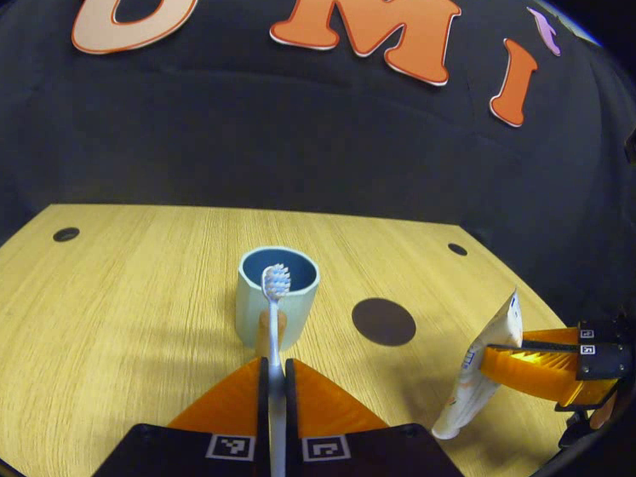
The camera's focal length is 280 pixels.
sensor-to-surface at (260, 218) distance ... 23 in.
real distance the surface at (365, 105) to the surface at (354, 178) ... 8 in.
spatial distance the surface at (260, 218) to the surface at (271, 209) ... 2 in.
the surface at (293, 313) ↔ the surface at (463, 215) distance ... 29 in.
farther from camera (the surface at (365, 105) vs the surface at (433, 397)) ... The surface at (365, 105).
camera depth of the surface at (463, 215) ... 31 in.
